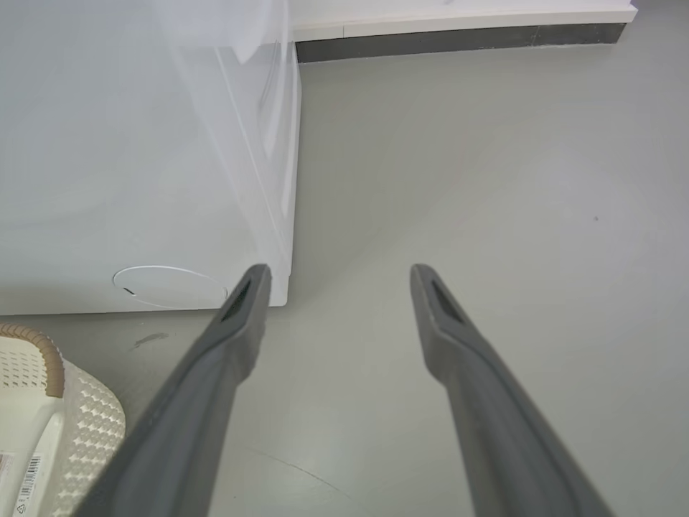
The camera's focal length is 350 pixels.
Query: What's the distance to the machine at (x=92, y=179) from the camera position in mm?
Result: 235 mm
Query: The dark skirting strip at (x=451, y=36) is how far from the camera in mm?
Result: 733 mm
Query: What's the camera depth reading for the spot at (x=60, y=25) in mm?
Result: 151 mm
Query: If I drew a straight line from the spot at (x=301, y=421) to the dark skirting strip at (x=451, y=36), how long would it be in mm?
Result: 776 mm
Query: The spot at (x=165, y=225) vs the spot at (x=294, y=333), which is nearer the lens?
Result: the spot at (x=165, y=225)
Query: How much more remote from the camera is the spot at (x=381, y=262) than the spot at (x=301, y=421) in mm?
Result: 107 mm
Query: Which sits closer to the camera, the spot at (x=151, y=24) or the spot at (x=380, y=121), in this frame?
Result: the spot at (x=151, y=24)
